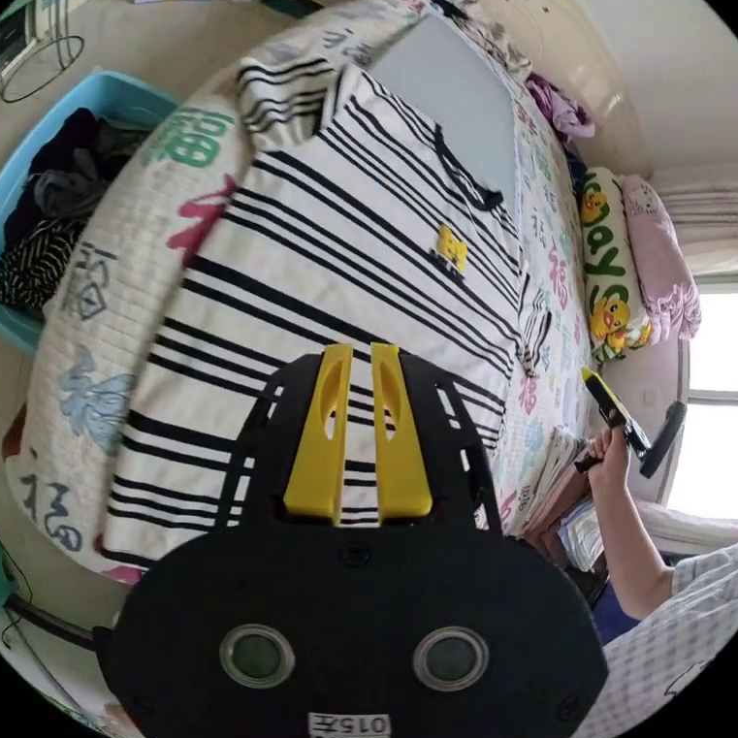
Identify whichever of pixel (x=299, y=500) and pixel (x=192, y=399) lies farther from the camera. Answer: pixel (x=192, y=399)
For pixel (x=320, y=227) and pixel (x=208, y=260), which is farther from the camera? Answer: pixel (x=320, y=227)
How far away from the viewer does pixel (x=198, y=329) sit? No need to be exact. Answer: about 225 millimetres
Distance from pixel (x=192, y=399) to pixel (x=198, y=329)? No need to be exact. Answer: about 66 millimetres
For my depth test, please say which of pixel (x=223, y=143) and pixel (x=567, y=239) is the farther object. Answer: pixel (x=567, y=239)
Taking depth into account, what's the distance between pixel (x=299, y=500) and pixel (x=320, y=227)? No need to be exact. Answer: about 299 millimetres
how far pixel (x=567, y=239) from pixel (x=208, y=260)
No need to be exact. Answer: about 1372 millimetres
